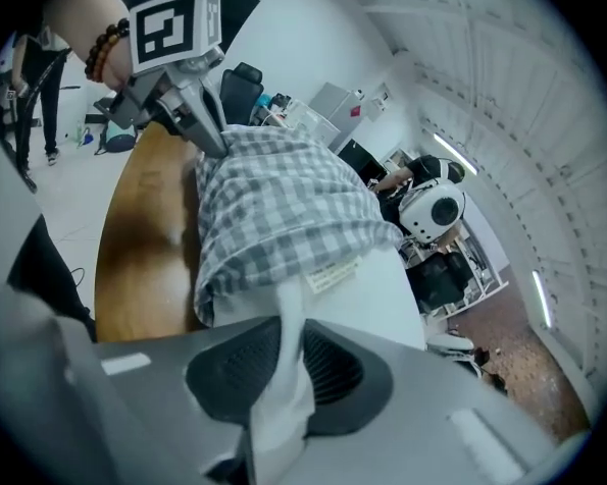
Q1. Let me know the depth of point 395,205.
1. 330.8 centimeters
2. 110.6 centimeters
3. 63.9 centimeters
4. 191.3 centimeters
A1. 2.

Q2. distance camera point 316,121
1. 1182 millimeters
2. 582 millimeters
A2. 1.

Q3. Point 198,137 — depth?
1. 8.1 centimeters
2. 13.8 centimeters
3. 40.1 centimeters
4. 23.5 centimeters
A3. 2.

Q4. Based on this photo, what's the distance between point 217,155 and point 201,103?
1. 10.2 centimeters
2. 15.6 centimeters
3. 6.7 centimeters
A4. 3.

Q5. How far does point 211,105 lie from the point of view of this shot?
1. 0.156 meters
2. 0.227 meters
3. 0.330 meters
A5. 1.

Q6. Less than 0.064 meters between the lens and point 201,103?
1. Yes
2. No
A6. 2.

